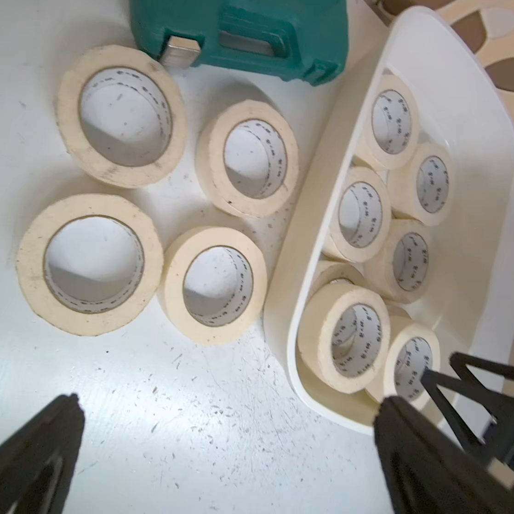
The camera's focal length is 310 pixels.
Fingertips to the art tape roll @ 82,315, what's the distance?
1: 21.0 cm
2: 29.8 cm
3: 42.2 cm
1
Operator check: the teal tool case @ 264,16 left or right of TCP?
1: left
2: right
2
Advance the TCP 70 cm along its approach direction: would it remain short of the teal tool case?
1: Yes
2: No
2
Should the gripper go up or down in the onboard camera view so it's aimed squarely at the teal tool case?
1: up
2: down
1
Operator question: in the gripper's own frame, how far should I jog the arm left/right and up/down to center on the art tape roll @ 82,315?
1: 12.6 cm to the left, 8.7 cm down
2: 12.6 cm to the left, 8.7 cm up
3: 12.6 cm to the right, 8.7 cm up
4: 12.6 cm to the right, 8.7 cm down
1
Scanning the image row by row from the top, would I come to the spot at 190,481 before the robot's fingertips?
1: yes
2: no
2
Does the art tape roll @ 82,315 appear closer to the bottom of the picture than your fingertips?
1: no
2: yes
1
